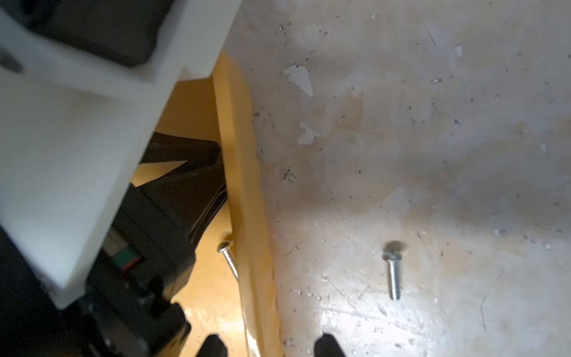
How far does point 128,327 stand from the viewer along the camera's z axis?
8.9cm

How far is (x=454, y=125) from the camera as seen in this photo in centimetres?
16.5

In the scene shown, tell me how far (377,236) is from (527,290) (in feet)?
0.222

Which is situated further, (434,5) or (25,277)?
(434,5)

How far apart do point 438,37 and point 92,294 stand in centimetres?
17.5

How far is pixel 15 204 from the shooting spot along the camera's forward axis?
0.261ft

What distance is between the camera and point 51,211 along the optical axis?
8.0 cm

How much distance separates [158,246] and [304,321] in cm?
10.8

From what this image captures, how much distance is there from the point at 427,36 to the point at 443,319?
0.129 m

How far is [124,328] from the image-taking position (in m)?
0.089

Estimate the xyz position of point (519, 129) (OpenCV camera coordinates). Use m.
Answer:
(0.105, -0.021, 0.161)

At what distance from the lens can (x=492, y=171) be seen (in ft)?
0.537

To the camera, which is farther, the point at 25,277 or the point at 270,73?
the point at 270,73

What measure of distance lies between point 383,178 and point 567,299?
0.092 meters

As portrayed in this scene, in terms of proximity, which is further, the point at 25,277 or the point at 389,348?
the point at 389,348

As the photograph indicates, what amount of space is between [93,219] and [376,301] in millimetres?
144

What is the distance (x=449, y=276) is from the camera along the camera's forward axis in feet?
0.556

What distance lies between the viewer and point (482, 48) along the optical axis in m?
0.161

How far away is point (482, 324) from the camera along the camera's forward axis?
0.169 m

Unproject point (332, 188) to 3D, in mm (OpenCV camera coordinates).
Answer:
(24, 4, 176)

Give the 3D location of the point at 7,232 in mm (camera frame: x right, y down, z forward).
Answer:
(-77, 14, 82)
